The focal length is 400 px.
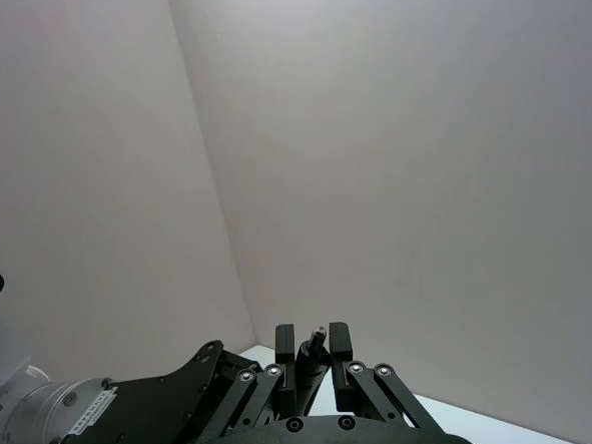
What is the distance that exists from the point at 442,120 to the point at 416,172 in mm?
73

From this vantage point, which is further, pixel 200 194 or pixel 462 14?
pixel 200 194

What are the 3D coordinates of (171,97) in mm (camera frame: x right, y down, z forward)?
(-235, -235, 745)

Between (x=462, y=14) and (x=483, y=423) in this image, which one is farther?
(x=483, y=423)

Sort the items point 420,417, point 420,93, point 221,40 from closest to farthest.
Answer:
point 420,417, point 420,93, point 221,40

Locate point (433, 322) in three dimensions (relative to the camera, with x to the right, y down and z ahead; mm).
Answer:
(188, 138, 538)

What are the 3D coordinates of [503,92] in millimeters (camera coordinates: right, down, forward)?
(211, -132, 394)

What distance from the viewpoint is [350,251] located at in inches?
24.50

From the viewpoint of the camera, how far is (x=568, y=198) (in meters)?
0.375

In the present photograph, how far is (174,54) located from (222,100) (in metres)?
0.121

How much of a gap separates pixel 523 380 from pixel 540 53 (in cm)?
36.1

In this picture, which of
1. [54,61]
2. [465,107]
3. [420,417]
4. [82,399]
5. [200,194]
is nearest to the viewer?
[420,417]

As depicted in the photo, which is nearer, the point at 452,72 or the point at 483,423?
the point at 452,72

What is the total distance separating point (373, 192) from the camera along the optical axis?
1.827ft

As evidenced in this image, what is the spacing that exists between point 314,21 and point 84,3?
15.25 inches

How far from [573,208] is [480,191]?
9.2 cm

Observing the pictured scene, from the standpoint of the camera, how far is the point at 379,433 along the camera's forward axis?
91mm

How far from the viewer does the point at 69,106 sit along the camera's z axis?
0.629 m

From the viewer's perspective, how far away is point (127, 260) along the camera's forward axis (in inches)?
27.56

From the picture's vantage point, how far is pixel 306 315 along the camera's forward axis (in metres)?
0.761

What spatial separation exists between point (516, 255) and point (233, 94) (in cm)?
55.0

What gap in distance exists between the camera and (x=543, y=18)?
0.352 m

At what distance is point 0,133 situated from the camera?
22.32 inches
